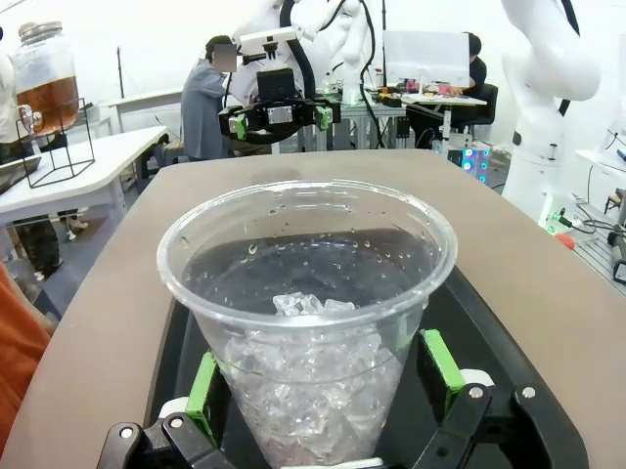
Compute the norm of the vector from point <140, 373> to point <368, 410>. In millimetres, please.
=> Around 203 mm.
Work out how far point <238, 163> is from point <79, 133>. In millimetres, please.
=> Around 2872 mm.
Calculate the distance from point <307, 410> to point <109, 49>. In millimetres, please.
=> Around 4253 mm.
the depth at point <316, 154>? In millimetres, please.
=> Around 709 mm.
